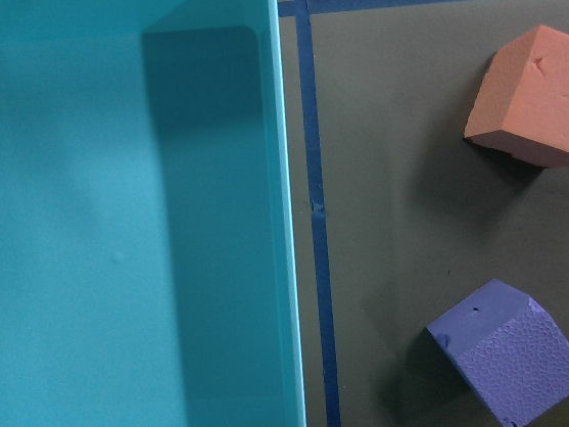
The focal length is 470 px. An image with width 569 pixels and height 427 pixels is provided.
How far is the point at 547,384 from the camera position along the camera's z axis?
0.286m

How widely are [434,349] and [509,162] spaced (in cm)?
14.2

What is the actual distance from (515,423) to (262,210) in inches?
8.15

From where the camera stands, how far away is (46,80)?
32.1cm

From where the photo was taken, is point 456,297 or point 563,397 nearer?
point 563,397

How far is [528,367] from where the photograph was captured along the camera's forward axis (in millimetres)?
286

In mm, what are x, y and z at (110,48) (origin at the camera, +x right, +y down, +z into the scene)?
(-117, -112, 319)

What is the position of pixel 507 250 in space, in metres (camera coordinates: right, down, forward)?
(0.157, 0.026, 0.339)

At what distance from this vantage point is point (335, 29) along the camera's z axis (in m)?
0.323

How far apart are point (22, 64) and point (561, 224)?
1.274 feet

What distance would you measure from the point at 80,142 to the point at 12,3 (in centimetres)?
9.4

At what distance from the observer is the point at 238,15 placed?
0.995 feet

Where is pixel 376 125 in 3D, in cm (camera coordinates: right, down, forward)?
(6.3, -6.1, 32.9)

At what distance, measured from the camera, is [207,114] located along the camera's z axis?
325 millimetres

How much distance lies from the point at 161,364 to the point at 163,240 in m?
0.091

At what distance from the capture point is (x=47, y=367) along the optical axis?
0.340 meters

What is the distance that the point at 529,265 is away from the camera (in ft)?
1.117

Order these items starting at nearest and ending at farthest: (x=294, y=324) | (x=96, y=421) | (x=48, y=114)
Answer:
(x=294, y=324) < (x=48, y=114) < (x=96, y=421)

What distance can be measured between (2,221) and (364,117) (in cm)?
26.4

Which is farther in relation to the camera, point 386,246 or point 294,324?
point 386,246

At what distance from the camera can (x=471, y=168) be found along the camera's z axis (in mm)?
333

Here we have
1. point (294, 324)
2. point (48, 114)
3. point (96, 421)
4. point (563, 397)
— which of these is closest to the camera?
point (294, 324)

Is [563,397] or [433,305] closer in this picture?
[563,397]
